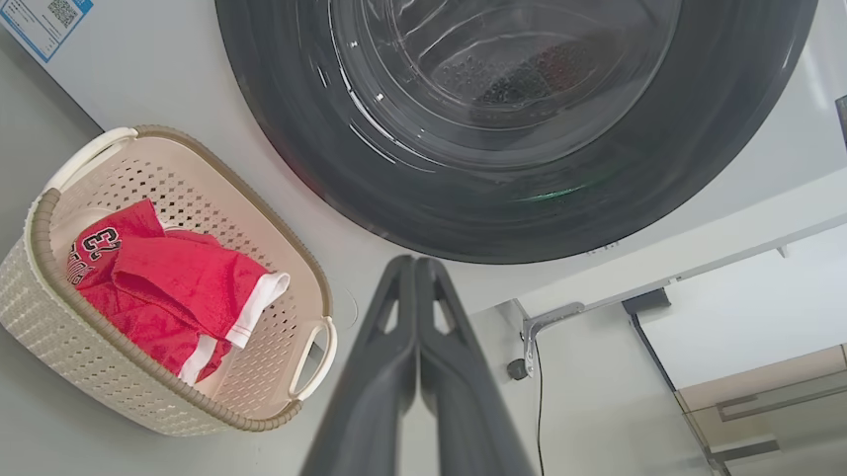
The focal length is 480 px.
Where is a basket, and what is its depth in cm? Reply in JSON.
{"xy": [145, 162], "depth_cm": 46.5}
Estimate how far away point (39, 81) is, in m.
0.492
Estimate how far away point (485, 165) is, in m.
0.502
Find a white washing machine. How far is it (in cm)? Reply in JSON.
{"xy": [519, 48], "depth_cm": 47.7}
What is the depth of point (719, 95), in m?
0.405
